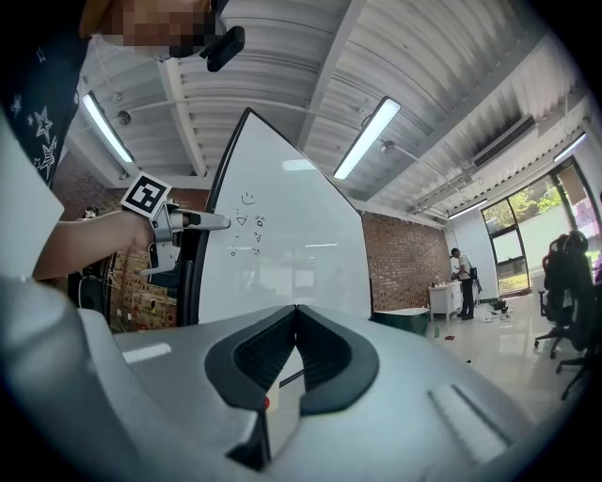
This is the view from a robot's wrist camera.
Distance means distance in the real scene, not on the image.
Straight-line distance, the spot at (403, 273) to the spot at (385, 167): 1.74 m.
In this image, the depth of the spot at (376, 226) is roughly 2.24 m.
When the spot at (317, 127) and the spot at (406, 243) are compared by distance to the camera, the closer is the spot at (317, 127).
